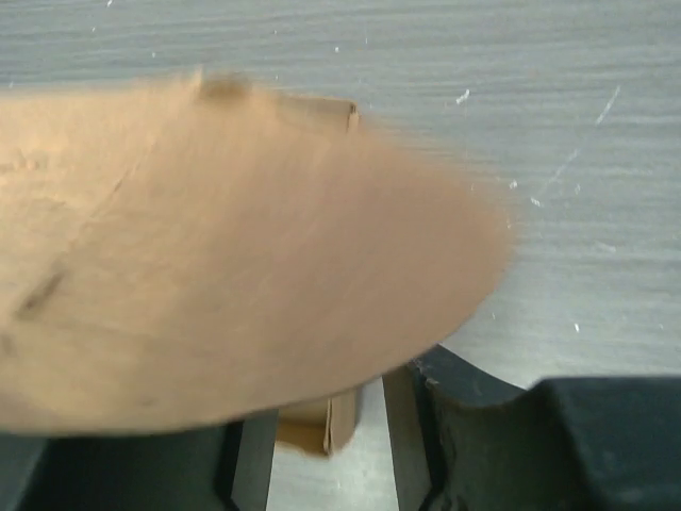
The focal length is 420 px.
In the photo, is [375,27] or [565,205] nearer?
[565,205]

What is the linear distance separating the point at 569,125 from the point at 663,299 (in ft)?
0.400

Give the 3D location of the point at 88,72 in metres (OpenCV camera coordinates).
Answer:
(-0.209, -0.159, 0.351)

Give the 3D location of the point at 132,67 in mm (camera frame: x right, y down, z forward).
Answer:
(-168, -160, 344)

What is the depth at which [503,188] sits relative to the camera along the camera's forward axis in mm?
271

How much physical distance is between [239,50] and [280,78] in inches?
1.79

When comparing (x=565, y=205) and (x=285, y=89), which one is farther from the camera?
(x=285, y=89)

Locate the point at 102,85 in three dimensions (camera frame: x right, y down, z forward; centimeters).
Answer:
(-19.4, -14.6, 34.5)

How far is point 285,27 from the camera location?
0.326m

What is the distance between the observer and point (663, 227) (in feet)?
0.819

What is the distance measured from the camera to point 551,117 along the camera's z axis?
0.903 feet

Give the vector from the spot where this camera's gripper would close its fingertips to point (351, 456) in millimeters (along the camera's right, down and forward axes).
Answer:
(12, 101, 104)

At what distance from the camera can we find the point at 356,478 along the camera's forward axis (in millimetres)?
250

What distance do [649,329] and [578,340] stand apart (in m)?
0.040

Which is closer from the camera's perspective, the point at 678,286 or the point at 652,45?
the point at 678,286

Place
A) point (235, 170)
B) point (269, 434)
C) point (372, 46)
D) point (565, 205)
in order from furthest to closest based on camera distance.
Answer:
point (372, 46)
point (565, 205)
point (235, 170)
point (269, 434)

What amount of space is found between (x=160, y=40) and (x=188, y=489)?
14.90 inches

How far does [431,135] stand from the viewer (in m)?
0.287

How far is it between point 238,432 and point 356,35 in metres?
0.312

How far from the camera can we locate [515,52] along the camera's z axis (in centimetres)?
28.9

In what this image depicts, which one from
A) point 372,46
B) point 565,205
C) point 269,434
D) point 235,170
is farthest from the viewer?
point 372,46

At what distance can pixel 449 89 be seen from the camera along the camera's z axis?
29.2 centimetres

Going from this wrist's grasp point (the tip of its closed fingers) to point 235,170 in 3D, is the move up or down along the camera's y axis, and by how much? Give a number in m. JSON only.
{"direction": "up", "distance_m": 0.069}

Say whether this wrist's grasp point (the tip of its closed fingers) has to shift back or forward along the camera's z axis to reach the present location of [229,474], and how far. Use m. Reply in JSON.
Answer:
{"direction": "back", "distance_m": 0.077}

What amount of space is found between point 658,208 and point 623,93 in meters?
0.080

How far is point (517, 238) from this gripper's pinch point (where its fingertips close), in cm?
16.7

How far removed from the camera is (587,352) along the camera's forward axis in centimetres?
24.3
